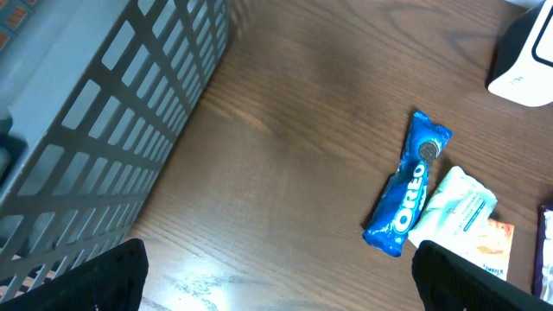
Prompt: You're trying to reach the blue packet at (400, 206). Move left or right?
Response: right

Prompt: How far should the end effector advance along its axis to be level with the blue packet at (400, 206)? Use mm.
Response: about 208 mm

